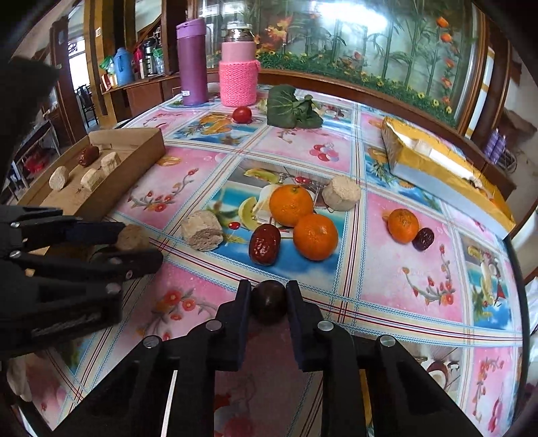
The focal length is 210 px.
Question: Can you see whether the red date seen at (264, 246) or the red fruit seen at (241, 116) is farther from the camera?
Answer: red fruit

